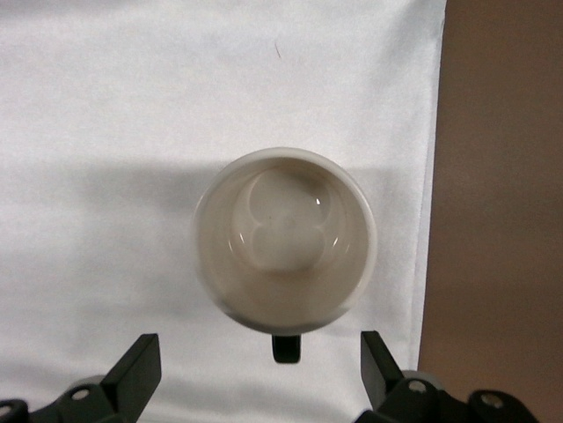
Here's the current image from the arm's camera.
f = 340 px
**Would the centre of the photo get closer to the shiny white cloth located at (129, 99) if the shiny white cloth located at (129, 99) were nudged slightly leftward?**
no

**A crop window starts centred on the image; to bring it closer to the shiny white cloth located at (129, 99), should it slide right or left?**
left

